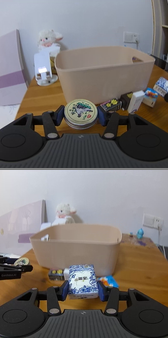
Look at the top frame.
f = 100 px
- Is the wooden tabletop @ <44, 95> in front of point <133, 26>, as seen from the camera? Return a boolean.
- True
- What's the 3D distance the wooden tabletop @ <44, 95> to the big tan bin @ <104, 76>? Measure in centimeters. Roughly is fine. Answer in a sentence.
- I'd say 22 centimeters.
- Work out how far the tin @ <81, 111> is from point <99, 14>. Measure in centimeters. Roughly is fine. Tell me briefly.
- About 70 centimeters.
